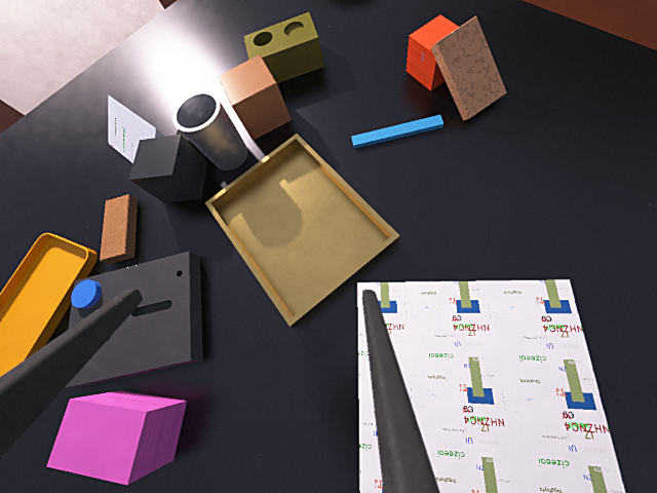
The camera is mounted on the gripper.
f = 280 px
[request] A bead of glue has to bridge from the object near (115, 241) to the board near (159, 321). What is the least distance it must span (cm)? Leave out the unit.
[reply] 1.8
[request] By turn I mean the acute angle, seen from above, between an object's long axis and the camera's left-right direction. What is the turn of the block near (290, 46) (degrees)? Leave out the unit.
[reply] 14
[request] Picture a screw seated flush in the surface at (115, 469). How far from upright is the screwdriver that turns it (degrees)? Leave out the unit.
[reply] 0
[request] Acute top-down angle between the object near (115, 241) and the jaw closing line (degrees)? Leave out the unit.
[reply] 78
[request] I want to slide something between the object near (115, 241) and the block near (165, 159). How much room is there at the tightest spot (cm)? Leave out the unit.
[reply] 3.3
